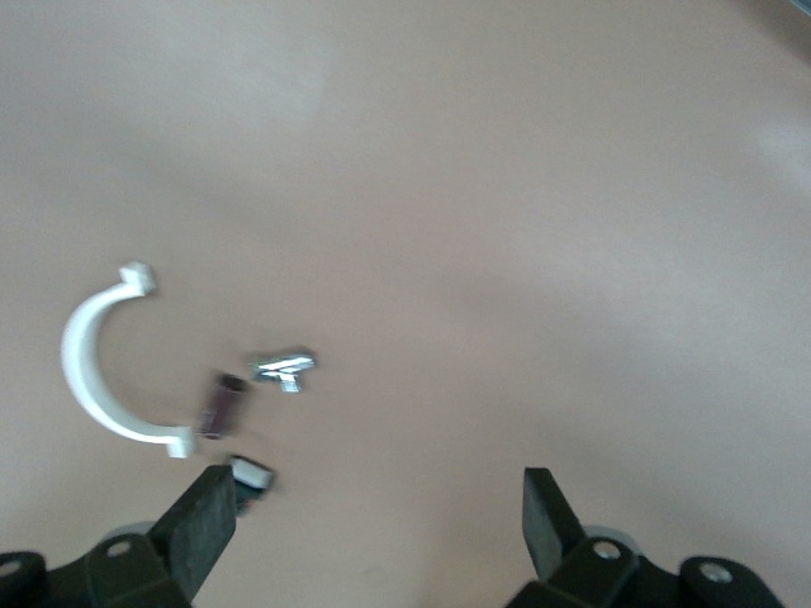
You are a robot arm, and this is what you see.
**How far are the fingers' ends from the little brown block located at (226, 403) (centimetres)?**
36.3 cm

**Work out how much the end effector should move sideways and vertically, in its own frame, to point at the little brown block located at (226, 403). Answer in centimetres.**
left 17.1 cm; down 5.8 cm

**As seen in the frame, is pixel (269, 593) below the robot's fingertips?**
yes

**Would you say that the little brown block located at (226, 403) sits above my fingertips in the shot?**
yes

